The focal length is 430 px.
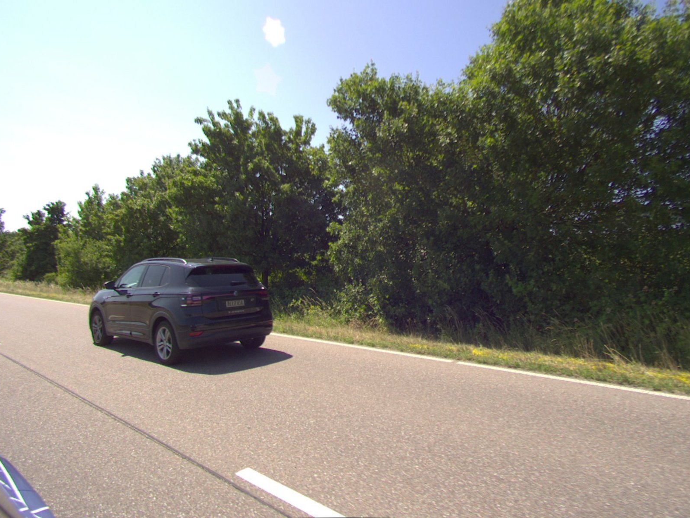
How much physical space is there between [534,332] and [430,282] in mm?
2953

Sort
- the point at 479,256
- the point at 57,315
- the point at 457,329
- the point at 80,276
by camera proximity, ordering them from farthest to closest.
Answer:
the point at 80,276
the point at 57,315
the point at 479,256
the point at 457,329

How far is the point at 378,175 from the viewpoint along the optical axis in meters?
11.9

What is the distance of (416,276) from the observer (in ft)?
34.5

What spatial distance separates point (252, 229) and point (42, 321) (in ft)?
21.5

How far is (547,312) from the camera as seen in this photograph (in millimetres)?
8624

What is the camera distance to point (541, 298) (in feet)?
29.2

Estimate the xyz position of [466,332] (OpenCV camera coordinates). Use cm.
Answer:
(315, 185, 1112)

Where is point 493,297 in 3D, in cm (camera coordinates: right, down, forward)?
(350, 88, 1016)

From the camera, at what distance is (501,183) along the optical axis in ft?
29.2

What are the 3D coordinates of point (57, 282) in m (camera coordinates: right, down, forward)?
(-20.24, 1.57, 30.38)

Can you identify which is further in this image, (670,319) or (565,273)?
(565,273)

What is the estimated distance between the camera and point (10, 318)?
12.8 metres

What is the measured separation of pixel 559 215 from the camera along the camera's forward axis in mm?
8594

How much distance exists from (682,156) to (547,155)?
7.42ft

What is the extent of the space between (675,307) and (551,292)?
79.5 inches

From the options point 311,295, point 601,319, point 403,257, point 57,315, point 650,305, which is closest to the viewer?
point 311,295

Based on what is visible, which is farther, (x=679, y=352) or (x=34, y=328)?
(x=34, y=328)

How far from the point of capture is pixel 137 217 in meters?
22.7

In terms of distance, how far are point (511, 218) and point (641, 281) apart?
3075mm

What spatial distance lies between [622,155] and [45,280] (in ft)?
134

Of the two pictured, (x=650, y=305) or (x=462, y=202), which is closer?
(x=650, y=305)

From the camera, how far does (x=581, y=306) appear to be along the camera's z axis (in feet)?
28.3
